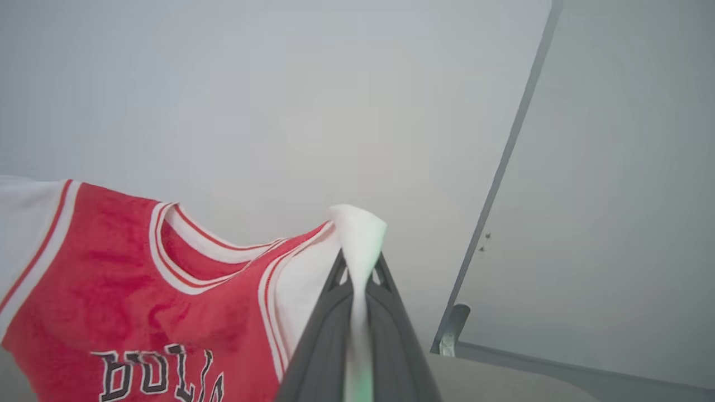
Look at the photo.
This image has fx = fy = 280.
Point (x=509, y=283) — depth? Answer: 25.1in.
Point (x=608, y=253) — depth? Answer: 21.4in.
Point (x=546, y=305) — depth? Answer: 25.9in.
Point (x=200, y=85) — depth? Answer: 16.6in.
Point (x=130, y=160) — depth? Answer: 20.4in.
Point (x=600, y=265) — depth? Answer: 22.2in.
